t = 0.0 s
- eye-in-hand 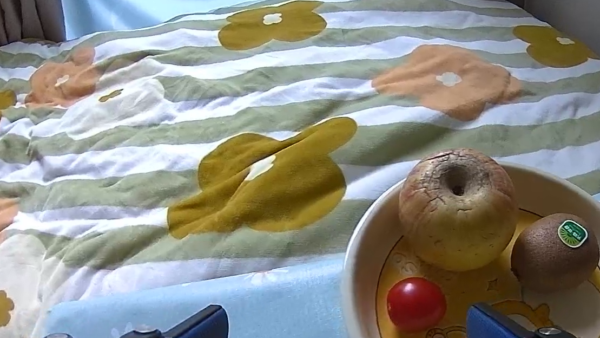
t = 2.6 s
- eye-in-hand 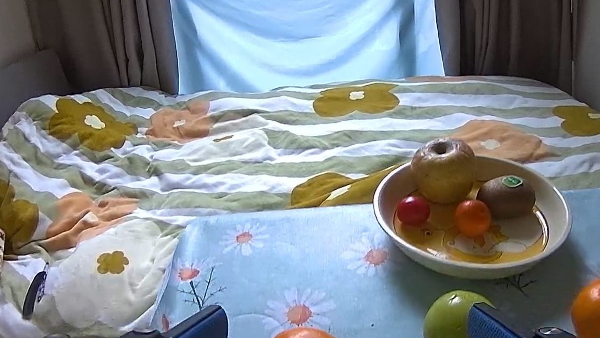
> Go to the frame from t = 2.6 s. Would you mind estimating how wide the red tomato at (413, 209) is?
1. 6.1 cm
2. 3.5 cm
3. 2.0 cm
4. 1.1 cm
2. 3.5 cm
